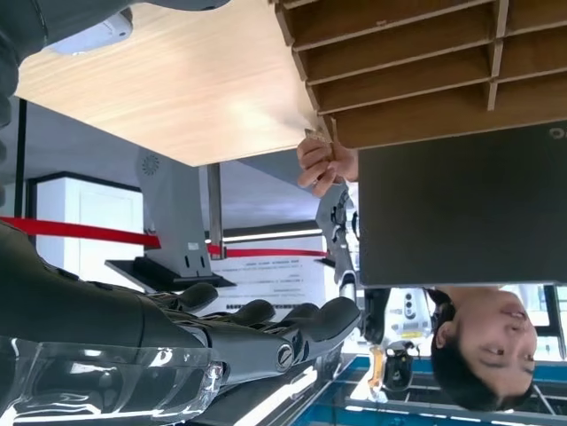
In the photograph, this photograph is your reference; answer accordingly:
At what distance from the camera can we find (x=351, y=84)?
242mm

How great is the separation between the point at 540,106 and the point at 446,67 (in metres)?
0.061

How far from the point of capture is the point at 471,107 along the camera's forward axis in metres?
0.241

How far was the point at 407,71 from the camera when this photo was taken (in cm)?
23.0

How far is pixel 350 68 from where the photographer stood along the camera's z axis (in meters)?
0.219

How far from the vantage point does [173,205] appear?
150.2 cm

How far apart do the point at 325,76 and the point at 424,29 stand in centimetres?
5.6

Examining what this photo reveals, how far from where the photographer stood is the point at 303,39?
0.673ft

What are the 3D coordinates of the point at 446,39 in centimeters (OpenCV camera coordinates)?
(8.4, -9.0, 20.3)

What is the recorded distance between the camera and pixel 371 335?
209.8 cm

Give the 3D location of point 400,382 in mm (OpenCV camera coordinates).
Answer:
(662, 963, 2183)

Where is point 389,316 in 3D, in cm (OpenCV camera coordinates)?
(55.4, 54.5, 203.7)

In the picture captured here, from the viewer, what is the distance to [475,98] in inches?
9.49

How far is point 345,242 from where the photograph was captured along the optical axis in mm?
2171
